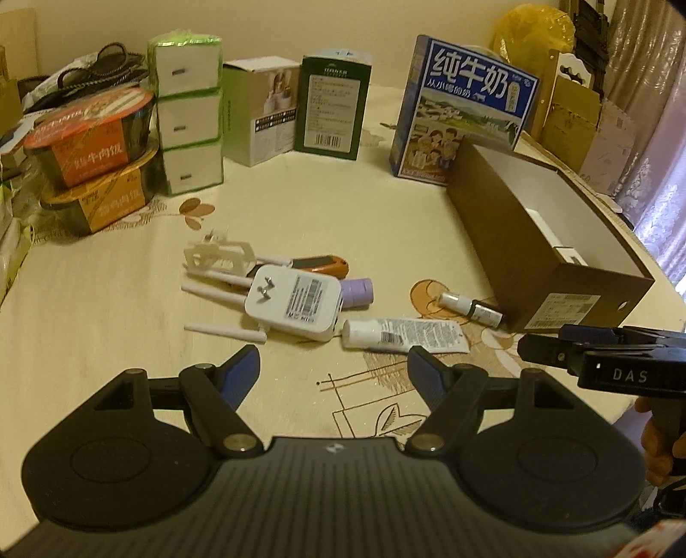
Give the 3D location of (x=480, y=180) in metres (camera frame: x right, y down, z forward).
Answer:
(0.230, -0.143, 0.452)

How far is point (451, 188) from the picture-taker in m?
0.57

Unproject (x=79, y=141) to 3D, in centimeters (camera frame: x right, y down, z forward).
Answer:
(-32.1, -16.5, 28.2)

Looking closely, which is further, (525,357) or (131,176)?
(131,176)

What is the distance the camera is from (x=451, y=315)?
1.182 ft

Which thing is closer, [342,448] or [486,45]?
[342,448]

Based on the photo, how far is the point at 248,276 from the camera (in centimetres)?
33.1

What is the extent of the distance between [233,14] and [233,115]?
2.444ft

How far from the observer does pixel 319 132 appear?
0.59 m

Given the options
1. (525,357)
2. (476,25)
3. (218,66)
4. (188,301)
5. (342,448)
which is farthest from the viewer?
(476,25)

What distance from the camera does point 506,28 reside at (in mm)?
960

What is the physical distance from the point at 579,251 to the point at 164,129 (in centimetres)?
73.1

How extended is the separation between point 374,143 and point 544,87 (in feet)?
3.18

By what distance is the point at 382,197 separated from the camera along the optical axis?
532 millimetres

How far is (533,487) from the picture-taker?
0.131 ft

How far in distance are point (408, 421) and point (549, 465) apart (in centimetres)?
23.8

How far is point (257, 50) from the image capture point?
962 mm

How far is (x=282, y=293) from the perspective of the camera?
300mm

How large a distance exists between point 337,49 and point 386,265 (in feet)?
1.86

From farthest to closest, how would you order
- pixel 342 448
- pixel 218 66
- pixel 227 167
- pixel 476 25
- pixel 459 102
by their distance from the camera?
pixel 476 25, pixel 227 167, pixel 459 102, pixel 218 66, pixel 342 448

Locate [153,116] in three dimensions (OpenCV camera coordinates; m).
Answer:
(-0.270, -0.234, 0.383)

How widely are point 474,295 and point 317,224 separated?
238mm
